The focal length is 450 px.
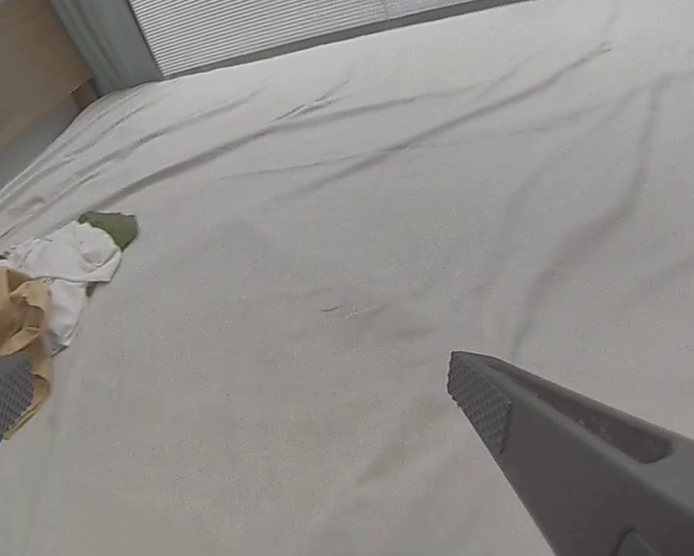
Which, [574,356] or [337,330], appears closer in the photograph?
[574,356]

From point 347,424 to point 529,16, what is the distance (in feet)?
3.388

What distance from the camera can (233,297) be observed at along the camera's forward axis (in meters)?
0.565

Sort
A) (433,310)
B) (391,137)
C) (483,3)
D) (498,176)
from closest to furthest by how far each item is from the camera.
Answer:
(433,310) → (498,176) → (391,137) → (483,3)

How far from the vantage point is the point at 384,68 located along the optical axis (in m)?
0.949

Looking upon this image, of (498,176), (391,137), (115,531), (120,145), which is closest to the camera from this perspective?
(115,531)

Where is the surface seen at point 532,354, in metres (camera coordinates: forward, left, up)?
(0.421, -0.168, -0.074)

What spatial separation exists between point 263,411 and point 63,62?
1438 millimetres

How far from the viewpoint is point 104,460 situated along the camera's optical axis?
0.431 meters

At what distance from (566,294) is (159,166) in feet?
2.525

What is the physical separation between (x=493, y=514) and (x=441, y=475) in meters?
0.051

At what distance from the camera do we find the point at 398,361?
45.4 cm

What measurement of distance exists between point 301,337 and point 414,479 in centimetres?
19.3

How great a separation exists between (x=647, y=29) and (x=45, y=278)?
3.975 ft

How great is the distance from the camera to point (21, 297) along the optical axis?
50.5cm

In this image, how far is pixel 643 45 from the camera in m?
0.743

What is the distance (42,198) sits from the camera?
0.881 m

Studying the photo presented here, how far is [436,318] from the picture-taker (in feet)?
1.561

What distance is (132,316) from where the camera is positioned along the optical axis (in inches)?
22.70

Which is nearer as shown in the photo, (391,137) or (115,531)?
(115,531)

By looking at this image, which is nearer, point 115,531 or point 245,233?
point 115,531

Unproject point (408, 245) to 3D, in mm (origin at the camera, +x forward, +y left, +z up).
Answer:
(560, -75, 38)

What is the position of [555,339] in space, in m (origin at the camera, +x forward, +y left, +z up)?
(0.423, -0.192, -0.063)
